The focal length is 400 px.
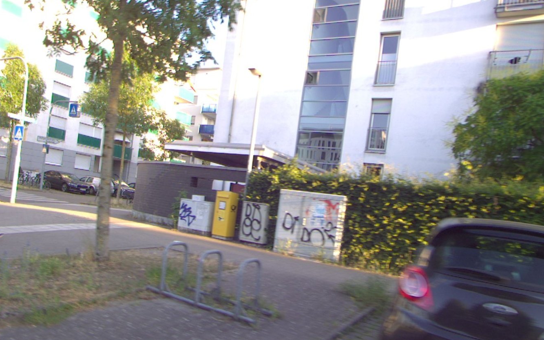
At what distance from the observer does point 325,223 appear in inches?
371

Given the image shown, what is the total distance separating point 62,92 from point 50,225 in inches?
1197

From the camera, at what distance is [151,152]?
40945 millimetres

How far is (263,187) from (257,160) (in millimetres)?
2138

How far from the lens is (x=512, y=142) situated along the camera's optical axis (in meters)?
10.8

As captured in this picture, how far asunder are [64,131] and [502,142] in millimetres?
35817

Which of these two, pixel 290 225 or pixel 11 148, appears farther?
pixel 11 148

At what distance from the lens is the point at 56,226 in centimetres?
1020

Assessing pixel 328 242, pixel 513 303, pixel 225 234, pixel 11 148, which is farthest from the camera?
pixel 11 148

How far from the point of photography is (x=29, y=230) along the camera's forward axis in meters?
9.19

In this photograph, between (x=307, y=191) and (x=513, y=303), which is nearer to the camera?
(x=513, y=303)

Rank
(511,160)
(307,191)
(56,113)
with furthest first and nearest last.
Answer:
(56,113), (511,160), (307,191)

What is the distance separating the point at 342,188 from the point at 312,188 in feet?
2.60

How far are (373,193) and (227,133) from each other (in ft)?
42.5

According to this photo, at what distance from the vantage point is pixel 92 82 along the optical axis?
757 centimetres

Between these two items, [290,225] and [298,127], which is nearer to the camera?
[290,225]

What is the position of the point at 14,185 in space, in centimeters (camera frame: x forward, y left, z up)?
(2747, 1779, -102)

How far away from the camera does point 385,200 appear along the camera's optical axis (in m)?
8.95

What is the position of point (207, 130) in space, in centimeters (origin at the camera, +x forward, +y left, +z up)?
(5653, 897, 525)

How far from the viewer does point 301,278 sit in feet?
23.2

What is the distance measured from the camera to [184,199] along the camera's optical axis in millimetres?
11934

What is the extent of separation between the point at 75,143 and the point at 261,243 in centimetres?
3301

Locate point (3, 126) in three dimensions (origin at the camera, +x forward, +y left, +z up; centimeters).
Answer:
(2790, 1856, 284)
